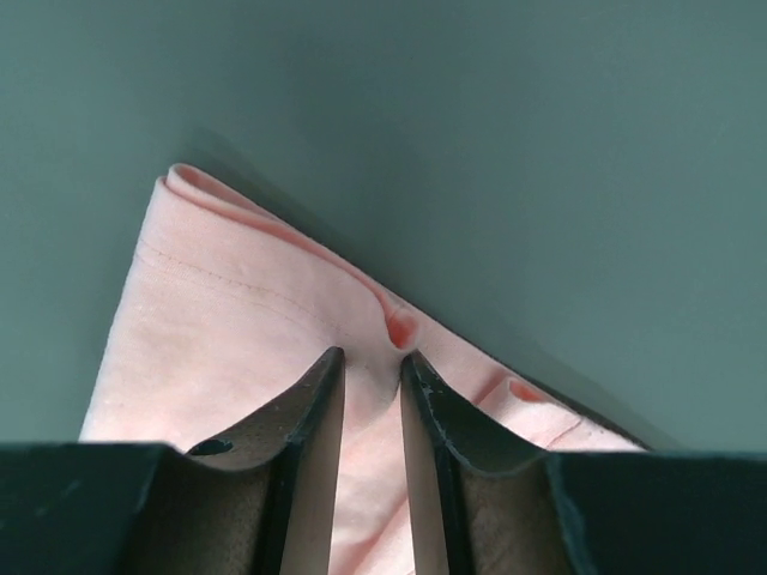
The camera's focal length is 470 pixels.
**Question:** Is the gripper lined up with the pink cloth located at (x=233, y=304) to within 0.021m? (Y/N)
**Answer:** N.

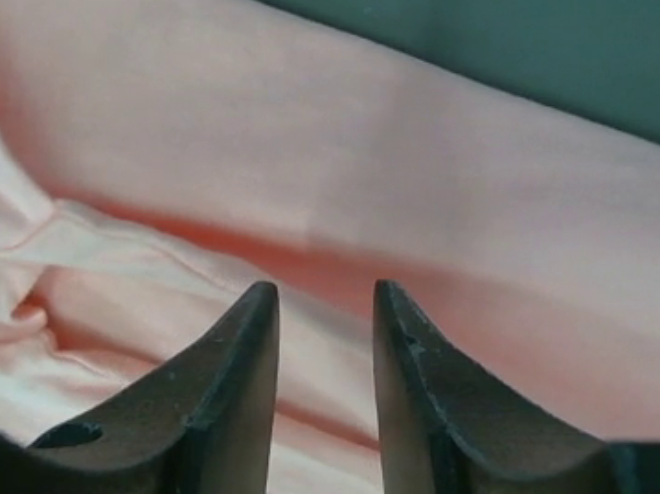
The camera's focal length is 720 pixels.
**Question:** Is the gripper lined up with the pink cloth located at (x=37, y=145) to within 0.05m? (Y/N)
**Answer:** N.

